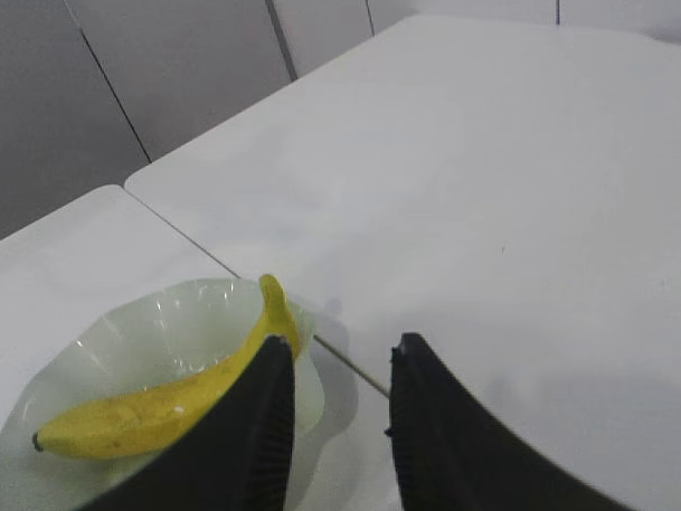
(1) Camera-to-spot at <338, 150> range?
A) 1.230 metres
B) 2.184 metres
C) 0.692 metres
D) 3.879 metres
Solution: C)
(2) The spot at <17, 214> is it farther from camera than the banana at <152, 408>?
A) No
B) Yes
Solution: B)
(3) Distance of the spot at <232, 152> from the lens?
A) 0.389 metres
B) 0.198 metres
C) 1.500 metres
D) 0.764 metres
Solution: D)
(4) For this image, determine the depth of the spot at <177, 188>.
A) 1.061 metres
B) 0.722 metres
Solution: B)
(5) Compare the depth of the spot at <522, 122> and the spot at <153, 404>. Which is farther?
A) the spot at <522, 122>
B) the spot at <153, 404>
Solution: A)
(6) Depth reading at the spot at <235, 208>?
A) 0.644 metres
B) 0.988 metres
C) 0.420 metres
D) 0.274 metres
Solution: A)
